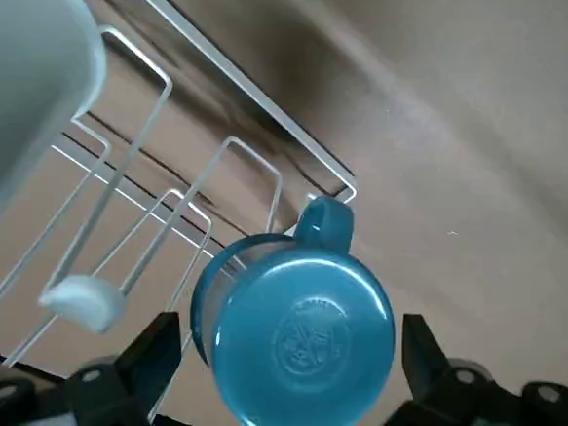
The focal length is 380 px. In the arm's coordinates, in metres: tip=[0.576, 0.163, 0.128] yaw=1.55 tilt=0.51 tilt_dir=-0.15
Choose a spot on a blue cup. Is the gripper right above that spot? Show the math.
Blue cup: pixel (293, 321)
Spot straight below the gripper: (317, 160)
Error right in the image ≈ 0.003 m
Error up in the image ≈ 0.027 m (measured parallel to the ground, though from here the point appears below the landing spot)
Image right, in the arm's axes = (cos(yaw), sin(yaw)) = (cos(1.55), sin(1.55)) = (0.021, 1.000)
Image up, in the arm's axes = (-sin(yaw), cos(yaw)) = (-1.000, 0.021)
Move = error right · image right + error up · image up = 0.003 · (0.021, 1.000) + 0.027 · (-1.000, 0.021) = (-0.027, 0.004) m
New position = tip + move = (0.576, 0.163) + (-0.027, 0.004) = (0.549, 0.167) m
Length of the move = √((-0.027)² + 0.004²) = 0.027 m
Lined up (within 0.02 m)? 0.027 ≥ 0.02, so no
